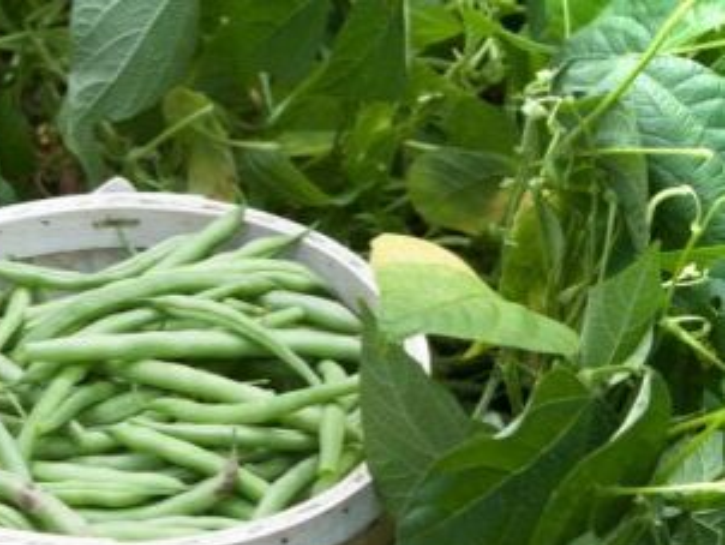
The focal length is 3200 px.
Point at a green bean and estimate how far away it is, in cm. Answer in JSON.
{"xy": [186, 346], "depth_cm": 142.4}
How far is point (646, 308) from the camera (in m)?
1.256
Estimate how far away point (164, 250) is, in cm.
149.0
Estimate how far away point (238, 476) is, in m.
1.372
